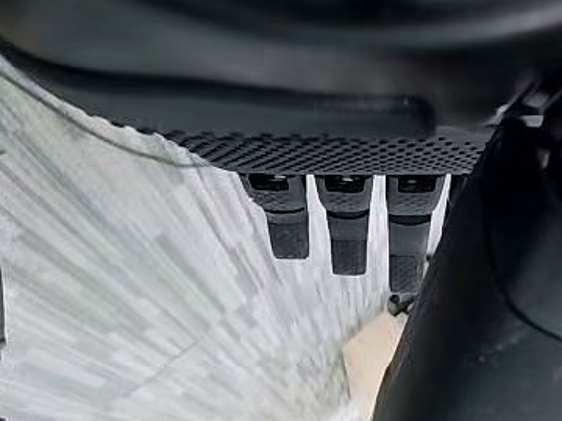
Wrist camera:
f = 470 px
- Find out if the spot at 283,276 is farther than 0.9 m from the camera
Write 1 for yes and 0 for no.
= 1
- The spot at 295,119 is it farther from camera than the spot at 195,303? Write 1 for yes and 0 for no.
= 0
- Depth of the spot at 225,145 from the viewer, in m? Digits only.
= 0.092
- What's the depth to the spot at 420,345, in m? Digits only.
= 0.068
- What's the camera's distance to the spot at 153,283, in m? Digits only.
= 1.230
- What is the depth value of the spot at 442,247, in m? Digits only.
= 0.065
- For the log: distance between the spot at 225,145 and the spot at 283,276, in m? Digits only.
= 1.506
